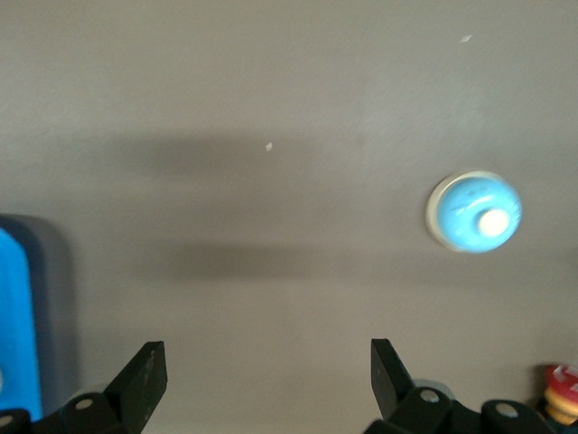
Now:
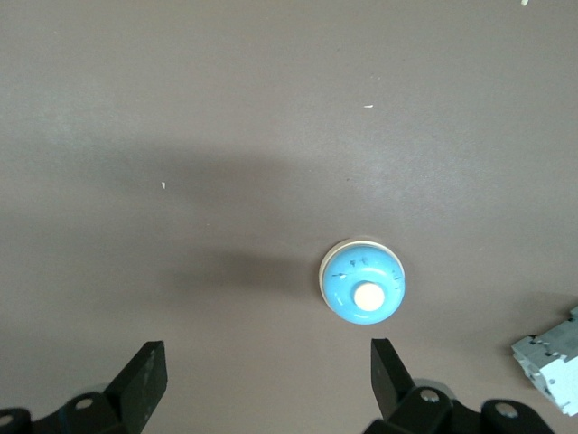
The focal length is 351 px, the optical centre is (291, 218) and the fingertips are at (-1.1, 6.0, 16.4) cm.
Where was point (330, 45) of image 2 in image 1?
out of view
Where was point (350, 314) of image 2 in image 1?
[474, 241]
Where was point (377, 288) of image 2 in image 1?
[501, 213]
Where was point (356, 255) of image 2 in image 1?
[469, 187]
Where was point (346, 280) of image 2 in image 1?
[467, 211]
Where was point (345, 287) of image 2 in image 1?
[467, 217]
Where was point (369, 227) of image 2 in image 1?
[472, 160]
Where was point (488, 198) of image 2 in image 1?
out of view
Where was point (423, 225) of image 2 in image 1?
[525, 149]
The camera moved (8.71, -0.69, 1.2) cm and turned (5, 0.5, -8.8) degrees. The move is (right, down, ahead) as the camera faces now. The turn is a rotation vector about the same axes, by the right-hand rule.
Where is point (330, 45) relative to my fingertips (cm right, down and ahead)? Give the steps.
Match in image 1: out of view, so can't triangulate
Depth ≈ 25.3 cm
Right of the camera = (x - centre x) * depth / focal length = (330 - 291) * 25.3 / 351 = 2.8 cm
Down from the camera = (y - centre y) * depth / focal length = (45 - 218) * 25.3 / 351 = -12.5 cm
Offset = (right, down, depth) - fingertips = (2.8, -12.5, 25.3) - (-1.1, 6.0, 16.4) = (3.9, -18.5, 8.9) cm
If I closed now, would that point be between the fingertips? no
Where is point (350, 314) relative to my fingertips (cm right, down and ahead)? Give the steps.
Match in image 1: (474, 241)
Lens distortion: small
With the camera's turn undone = (474, 241) rotated by (-5, -0.5, 8.8) degrees = (464, 300)
Parallax in x = 464 - 350 = 114 px
Pixels from centre = 464 - 291 = 173 px
Depth = (focal length * move right - pixels from centre * move ahead) / parallax = (351 * 8.71 - 173 * 1.2) / 114 = (3057.21 - 207.6) / 114 = 2849.61 / 114 = 25.0 cm
Right of the camera = (x - centre x) * depth / focal length = (350 - 291) * 25.0 / 351 = 4.2 cm
Down from the camera = (y - centre y) * depth / focal length = (314 - 218) * 25.0 / 351 = 6.8 cm
Offset = (right, down, depth) - fingertips = (4.2, 6.8, 25.0) - (-1.1, 6.0, 16.4) = (5.3, 0.8, 8.6) cm
If I closed now, would that point be between the fingertips? no
